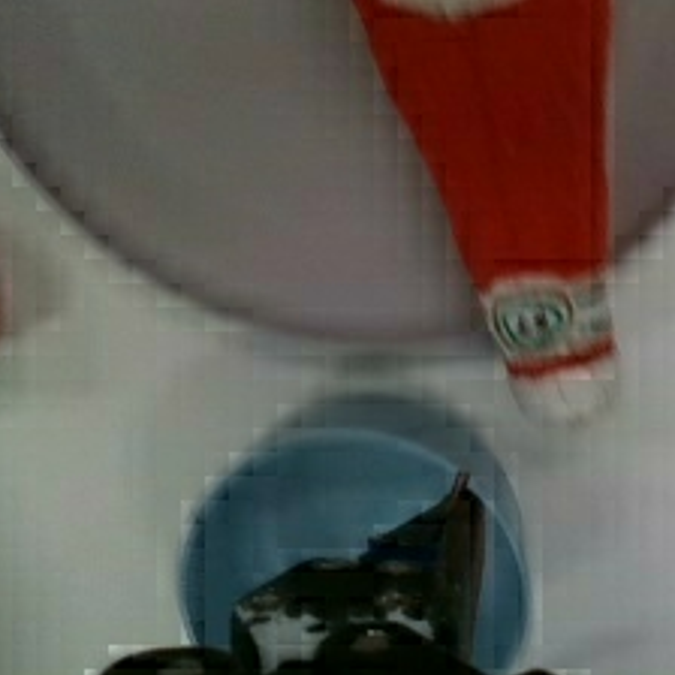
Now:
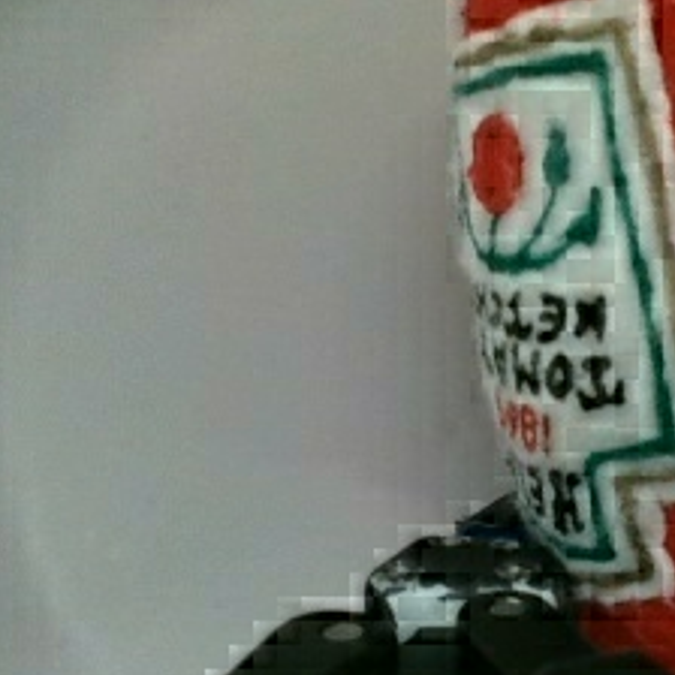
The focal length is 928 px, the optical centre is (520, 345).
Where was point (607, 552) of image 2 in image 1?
moved
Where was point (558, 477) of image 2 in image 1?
moved
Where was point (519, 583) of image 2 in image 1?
on the gripper
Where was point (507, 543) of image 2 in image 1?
on the gripper
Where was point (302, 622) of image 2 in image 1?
on the gripper
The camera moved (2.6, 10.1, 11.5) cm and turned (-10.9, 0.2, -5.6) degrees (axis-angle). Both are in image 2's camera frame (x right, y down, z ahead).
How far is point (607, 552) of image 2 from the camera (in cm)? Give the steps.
In image 1: it moved, so can't triangulate
Estimated depth ≈ 11.9 cm
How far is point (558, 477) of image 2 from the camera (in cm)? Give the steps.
In image 1: it moved, so can't triangulate
Estimated depth ≈ 11.9 cm
